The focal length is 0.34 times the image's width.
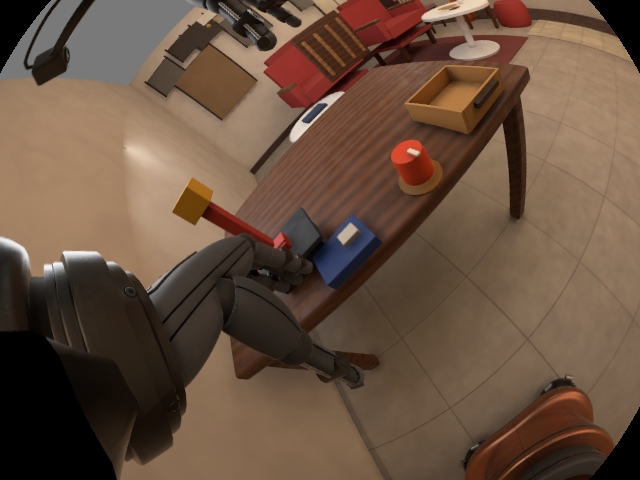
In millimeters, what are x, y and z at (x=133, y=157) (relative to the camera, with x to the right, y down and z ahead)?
(-1469, -650, 1178)

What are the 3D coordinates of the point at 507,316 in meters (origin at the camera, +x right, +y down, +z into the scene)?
(0.825, 0.336, 0.662)

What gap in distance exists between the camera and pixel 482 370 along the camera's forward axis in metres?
0.630

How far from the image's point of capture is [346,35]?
124.3cm

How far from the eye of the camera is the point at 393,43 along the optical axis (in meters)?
2.182

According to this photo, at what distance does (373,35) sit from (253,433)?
3.952 metres

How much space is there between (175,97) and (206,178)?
8.299ft

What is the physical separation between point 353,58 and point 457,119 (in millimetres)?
1669

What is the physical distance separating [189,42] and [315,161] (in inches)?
165.00

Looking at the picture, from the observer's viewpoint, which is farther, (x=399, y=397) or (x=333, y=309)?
(x=399, y=397)

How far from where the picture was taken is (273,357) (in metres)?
0.081

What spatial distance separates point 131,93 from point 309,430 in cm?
467.8

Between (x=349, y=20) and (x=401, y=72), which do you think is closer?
(x=401, y=72)

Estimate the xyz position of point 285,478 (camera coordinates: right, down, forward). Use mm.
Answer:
(-119, 819, 413)

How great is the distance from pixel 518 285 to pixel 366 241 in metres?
0.889

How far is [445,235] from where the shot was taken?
1065mm

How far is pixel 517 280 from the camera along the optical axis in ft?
2.266

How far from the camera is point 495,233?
0.857 meters

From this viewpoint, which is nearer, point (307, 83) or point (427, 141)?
point (427, 141)

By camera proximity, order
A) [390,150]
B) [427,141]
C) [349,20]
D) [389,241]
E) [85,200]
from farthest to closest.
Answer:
[349,20] > [85,200] > [390,150] > [427,141] > [389,241]

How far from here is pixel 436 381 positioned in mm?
746

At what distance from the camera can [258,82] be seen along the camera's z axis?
323.8 centimetres

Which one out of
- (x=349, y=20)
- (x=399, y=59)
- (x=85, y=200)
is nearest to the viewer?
(x=85, y=200)
